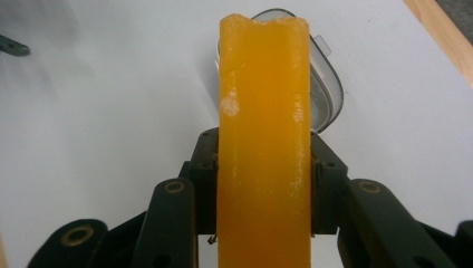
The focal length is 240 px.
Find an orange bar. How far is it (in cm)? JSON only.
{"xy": [263, 192], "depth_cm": 7.6}
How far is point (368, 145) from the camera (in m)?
0.251
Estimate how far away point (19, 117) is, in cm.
25.0
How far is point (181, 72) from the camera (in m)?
0.267
